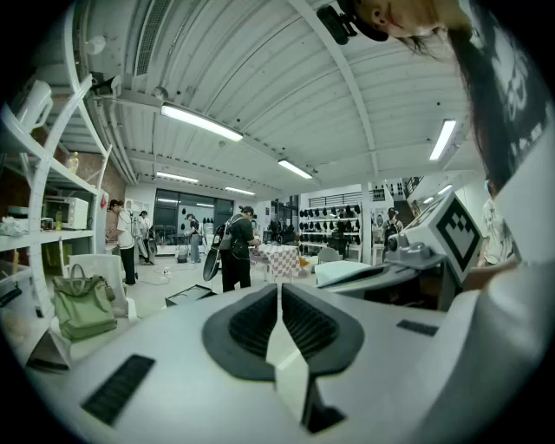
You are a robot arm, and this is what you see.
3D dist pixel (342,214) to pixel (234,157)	3299 millimetres
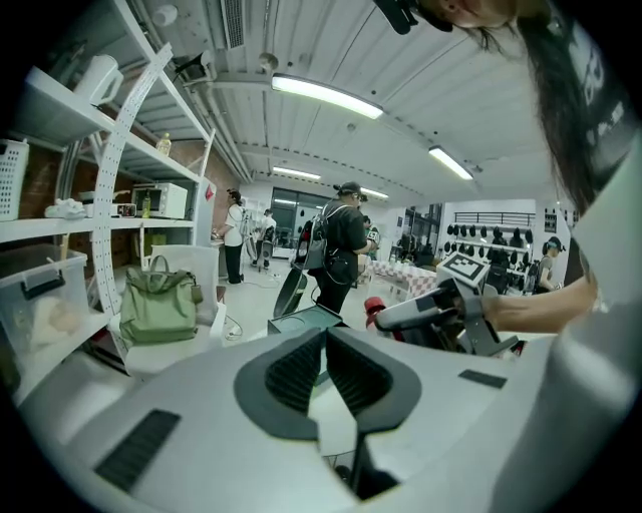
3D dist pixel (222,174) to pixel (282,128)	1656 millimetres
